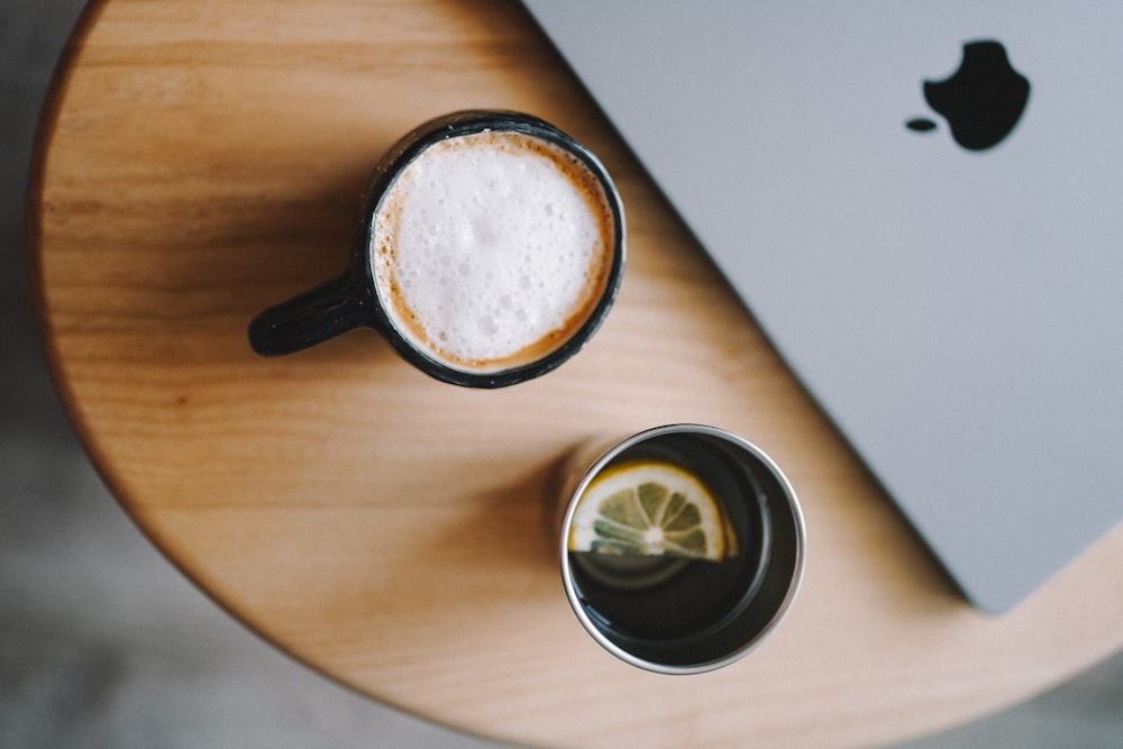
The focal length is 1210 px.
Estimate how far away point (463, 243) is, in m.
0.378
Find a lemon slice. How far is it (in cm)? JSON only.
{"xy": [649, 514], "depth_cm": 40.9}
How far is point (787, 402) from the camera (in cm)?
42.7
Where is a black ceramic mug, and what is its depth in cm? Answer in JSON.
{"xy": [472, 255], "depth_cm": 37.8}
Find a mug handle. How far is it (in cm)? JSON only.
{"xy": [309, 318], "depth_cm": 35.9}
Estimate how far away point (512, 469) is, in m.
0.417
